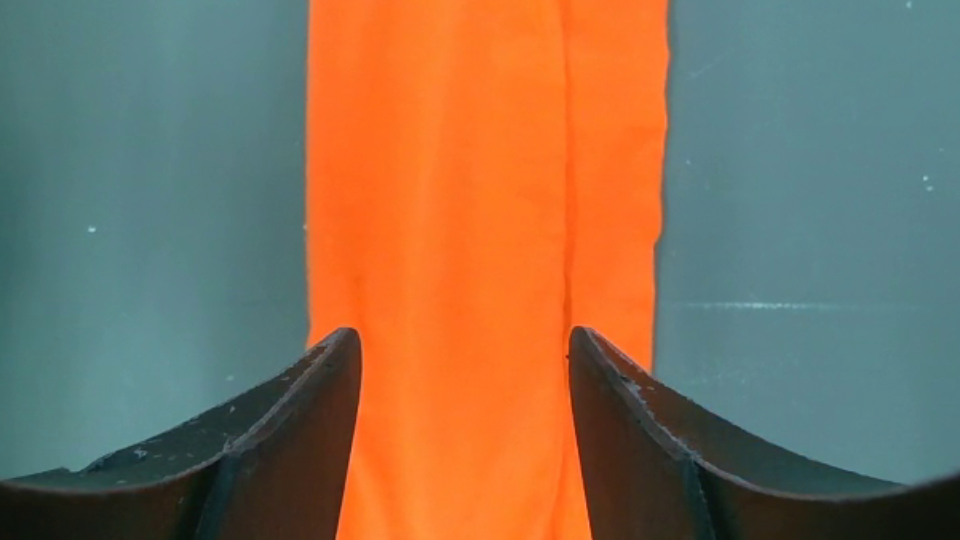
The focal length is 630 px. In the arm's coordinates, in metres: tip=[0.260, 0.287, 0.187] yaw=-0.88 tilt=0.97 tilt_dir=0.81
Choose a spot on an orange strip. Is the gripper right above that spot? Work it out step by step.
Orange strip: at (449, 155)
Going straight down, the gripper lands at: (525, 326)
Error right in the picture ~ -0.039 m
Error up in the picture ~ 0.087 m
Picture right, in the arm's axes = (cos(yaw), sin(yaw)) = (cos(-0.88), sin(-0.88)) = (0.637, -0.771)
Picture up, in the arm's axes = (-sin(yaw), cos(yaw)) = (0.771, 0.637)
Move = error right * picture right + error up * picture up = -0.039 * (0.637, -0.771) + 0.087 * (0.771, 0.637) = (0.042, 0.085) m
Goal = tip + move = (0.260, 0.287) + (0.042, 0.085) = (0.302, 0.372) m
Distance to move = sqrt(0.042**2 + 0.085**2) = 0.095 m
Lined up (within 0.02 m)? 0.095 >= 0.02, so no
